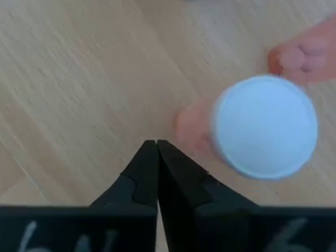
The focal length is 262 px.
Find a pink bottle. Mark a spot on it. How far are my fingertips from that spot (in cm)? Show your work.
Where the fingertips would meet: pixel (155, 158), depth ≈ 10.9 cm
Pink bottle: pixel (266, 127), depth ≈ 6.2 cm
Forward = object depth − fingertip depth = 6.2 − 10.9 = -4.7 cm
Right of the fingertips ≈ 2.2 cm
Down from the fingertips ≈ -1.5 cm
Distance = √(forward² + right² + down²) = √((-4.7)² + 2.2² + (-1.5)²) = 5.4 cm
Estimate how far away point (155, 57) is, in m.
0.126
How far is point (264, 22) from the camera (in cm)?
12.9
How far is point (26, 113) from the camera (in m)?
0.123
